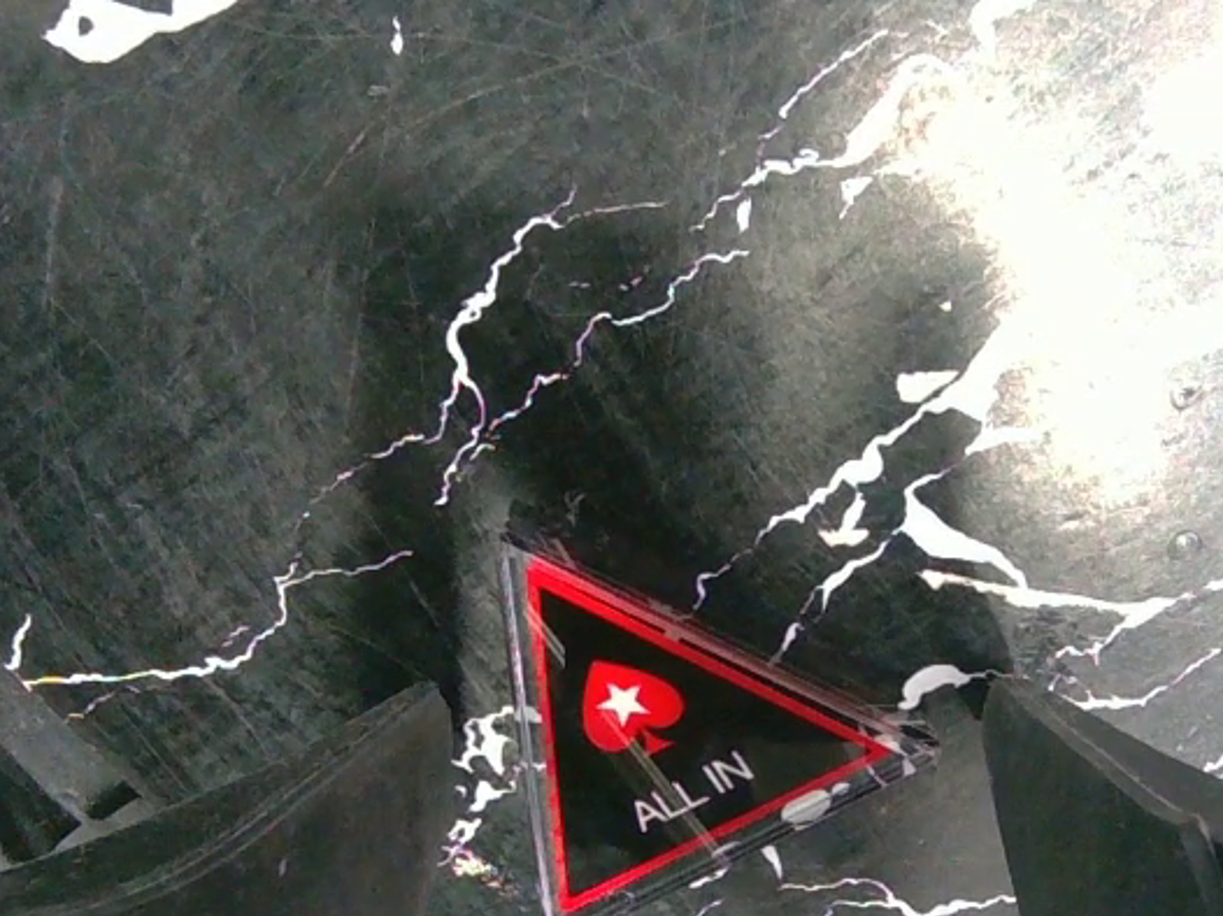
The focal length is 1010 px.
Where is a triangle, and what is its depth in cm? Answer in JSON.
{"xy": [701, 754], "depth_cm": 15.1}
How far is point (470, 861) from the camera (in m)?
0.164
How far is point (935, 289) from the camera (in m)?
0.129
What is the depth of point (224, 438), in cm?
13.7
